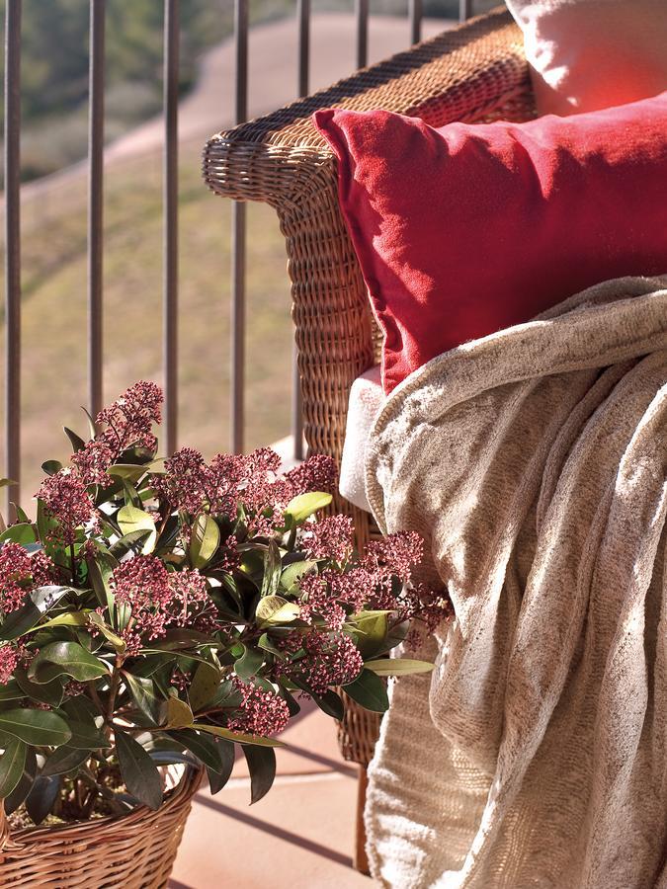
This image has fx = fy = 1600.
1. Depth to the point at (444, 549), please.
[A] 71 centimeters
[B] 121 centimeters
[B]
2. Depth to the wicker chair at (322, 234), please.
[A] 65 centimeters
[B] 133 centimeters
[B]
3. Depth to the chair leg at (360, 825), please.
[A] 45 centimeters
[B] 26 centimeters
[C] 79 centimeters
[D] 139 centimeters
[D]
4. Depth to the white cushion at (360, 434), please.
[A] 128 centimeters
[B] 229 centimeters
[A]
5. Depth to the green leaf at (236, 735), please.
[A] 50 centimeters
[B] 106 centimeters
[B]
6. Depth to the point at (393, 612), please.
[A] 249 centimeters
[B] 118 centimeters
[B]
7. Quick check: how far is the white cushion at (360, 434) from the green leaf at (236, 735)?
[A] 21 centimeters
[B] 31 centimeters
[B]
